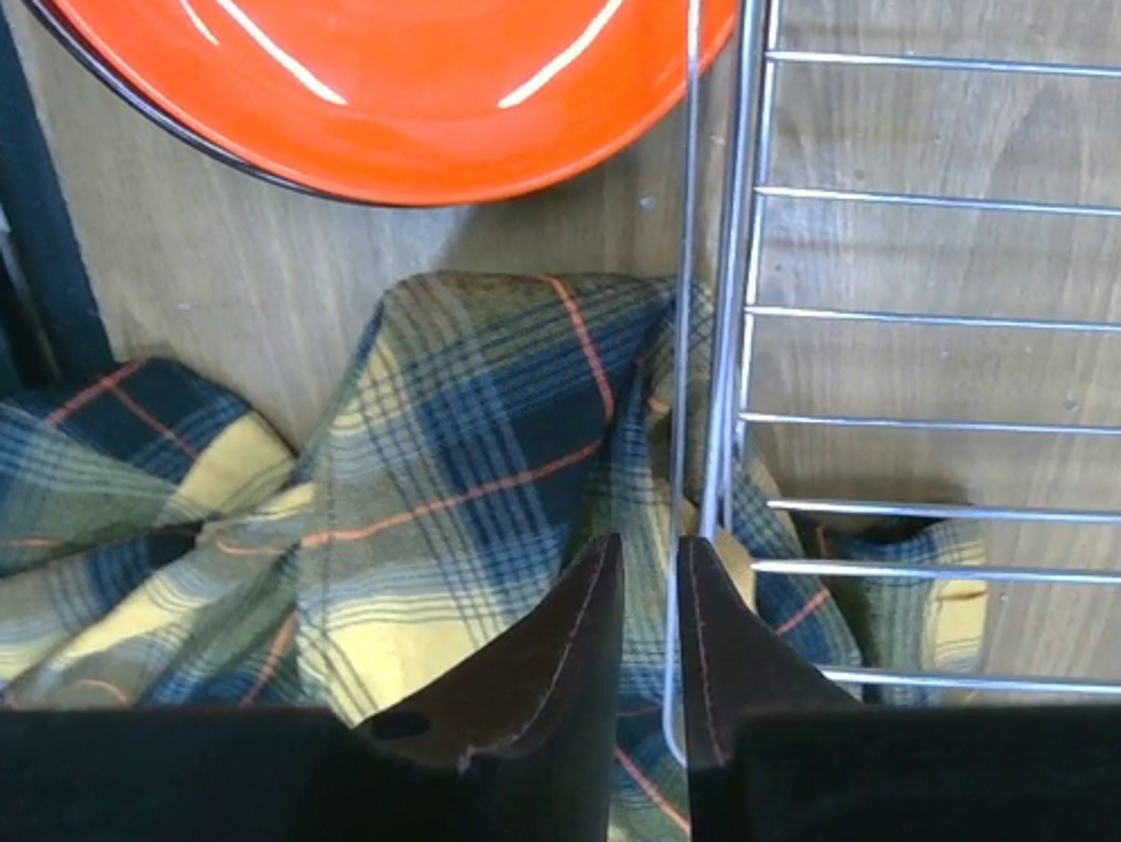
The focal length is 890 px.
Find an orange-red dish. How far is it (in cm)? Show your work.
Position in the image: (391, 48)
Edges: (89, 48), (684, 48)
Span in pixels = 684 - 89 = 595 px
Actual span ~ 12.1 cm
Distance from the camera = focal length * actual span / span in pixels = 890 * 12.1 / 595 = 18.1 cm
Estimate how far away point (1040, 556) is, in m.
0.29
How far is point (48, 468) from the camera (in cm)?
24.2
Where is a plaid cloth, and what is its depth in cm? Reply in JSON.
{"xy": [154, 556], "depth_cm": 25.5}
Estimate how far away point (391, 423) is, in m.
0.18
